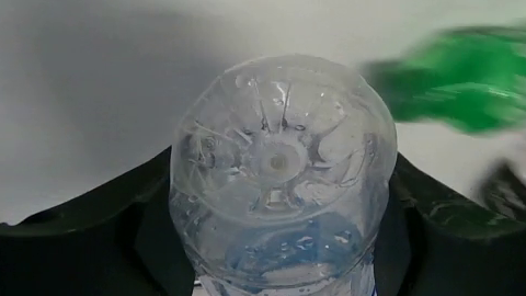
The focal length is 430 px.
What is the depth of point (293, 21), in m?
0.23
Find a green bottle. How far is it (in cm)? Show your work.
Location: (477, 79)
Edges: (485, 28), (503, 127)
Size in pixels = √((503 − 485)² + (127 − 28)²) = 101 px
Actual size ≈ 6.1 cm
Distance from the camera = focal length × actual size ÷ size in pixels = 430 × 6.1 ÷ 101 = 26.0 cm
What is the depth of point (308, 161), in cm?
11.3
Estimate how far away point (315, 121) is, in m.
0.12
